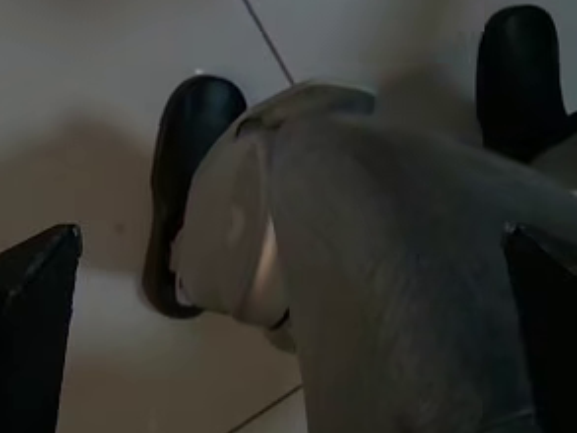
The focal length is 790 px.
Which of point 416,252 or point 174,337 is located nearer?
point 416,252

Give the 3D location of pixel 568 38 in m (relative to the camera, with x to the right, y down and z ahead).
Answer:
(0.227, -0.145, 0.647)

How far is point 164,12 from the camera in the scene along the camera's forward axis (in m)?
0.578

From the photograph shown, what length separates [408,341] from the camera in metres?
0.142

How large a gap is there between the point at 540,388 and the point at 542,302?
1.1 cm

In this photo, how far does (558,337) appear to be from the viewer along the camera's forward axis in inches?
3.99

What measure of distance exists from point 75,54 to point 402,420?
496 mm

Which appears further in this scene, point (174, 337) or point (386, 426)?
point (174, 337)

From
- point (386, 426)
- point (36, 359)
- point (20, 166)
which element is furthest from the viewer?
point (20, 166)

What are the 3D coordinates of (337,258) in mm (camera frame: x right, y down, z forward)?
(11, 9, 183)

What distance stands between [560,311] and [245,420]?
57.3 centimetres

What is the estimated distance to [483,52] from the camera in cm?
63.2

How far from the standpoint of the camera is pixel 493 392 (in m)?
0.125

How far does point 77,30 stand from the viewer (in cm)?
56.7

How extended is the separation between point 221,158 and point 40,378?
26.3 centimetres

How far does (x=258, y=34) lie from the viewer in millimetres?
597

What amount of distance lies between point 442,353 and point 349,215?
65 mm

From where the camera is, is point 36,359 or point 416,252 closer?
point 36,359

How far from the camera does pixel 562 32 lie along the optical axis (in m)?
0.645

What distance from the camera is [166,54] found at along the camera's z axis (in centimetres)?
58.5

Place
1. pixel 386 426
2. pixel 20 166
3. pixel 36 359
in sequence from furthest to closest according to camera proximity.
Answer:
1. pixel 20 166
2. pixel 386 426
3. pixel 36 359

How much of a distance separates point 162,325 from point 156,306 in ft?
0.054

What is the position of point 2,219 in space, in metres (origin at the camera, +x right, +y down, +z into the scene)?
(-0.215, 0.002, 0.582)
